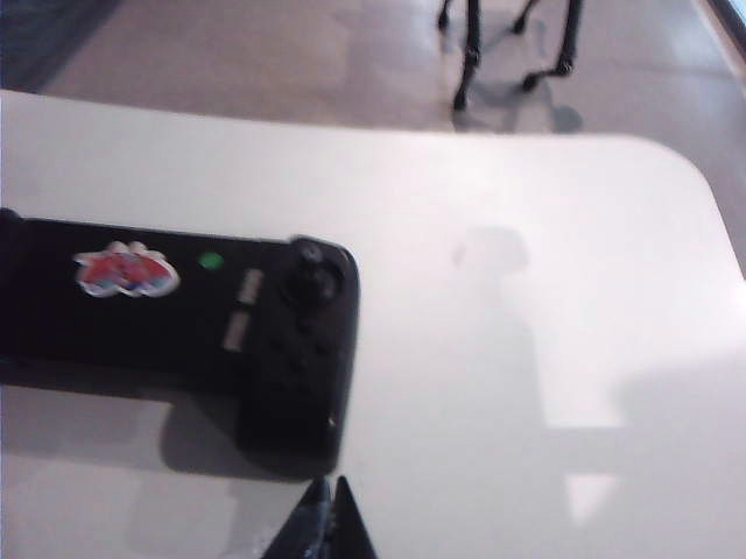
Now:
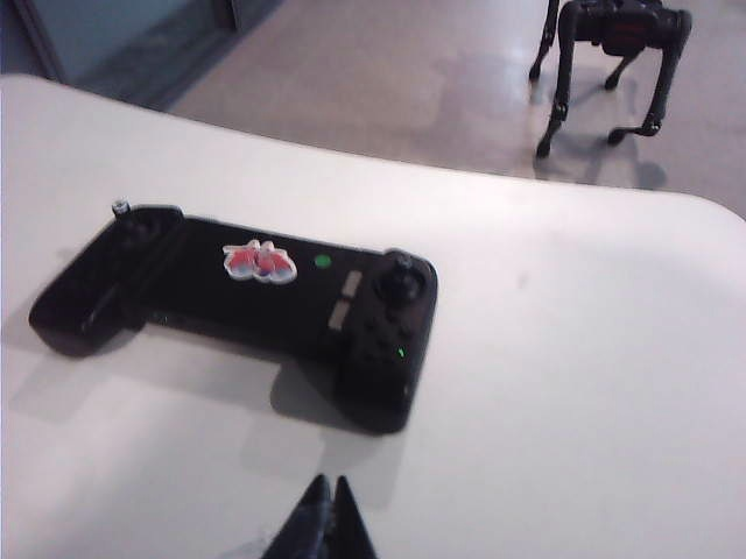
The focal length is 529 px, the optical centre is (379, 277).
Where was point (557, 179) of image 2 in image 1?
[477, 132]
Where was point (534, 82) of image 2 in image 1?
[443, 29]
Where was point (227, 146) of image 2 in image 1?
[85, 122]
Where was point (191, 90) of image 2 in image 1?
[70, 62]
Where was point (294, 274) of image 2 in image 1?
[174, 281]
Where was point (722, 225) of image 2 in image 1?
[664, 168]
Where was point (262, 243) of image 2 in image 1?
[129, 245]
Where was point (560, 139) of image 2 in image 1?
[475, 89]
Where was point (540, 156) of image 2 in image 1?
[457, 109]
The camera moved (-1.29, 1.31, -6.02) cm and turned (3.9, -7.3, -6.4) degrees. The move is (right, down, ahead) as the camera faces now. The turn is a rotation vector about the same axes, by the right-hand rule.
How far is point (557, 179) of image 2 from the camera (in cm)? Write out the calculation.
Match in image 1: (477, 132)
Lens distortion: small
Without the rotation = (477, 132) rotated by (-3.9, 7.3, 6.4) degrees = (561, 182)
Disparity in x = 561 - 557 = 4 px, too small to triangulate
Depth by eye ≈ 157.6 cm
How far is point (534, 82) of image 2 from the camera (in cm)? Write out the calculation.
Match in image 1: (443, 29)
Lens distortion: small
Without the rotation = (443, 29) rotated by (-3.9, 7.3, 6.4) degrees = (535, 78)
Disparity in y = 78 - 82 = -4 px, too small to triangulate
Depth by eye ≈ 198.9 cm
